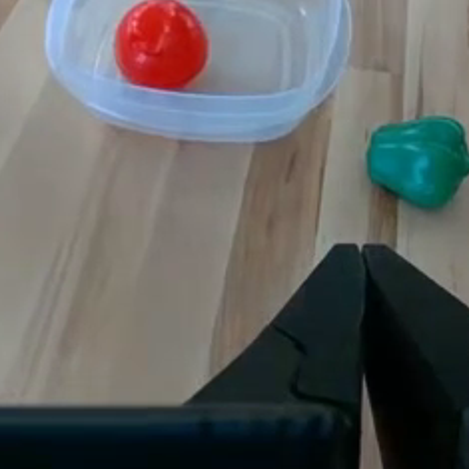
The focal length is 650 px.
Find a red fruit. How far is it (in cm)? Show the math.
Position in the image: (162, 40)
Opposite edges: (116, 42), (208, 42)
Apparent size = 208 - 116 = 92 px
True size ≈ 5.3 cm
Distance = focal length * true size / apparent size = 650 * 5.3 / 92 = 37.4 cm
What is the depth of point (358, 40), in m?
0.442
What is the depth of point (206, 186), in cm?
36.5
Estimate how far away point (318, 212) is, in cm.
36.3
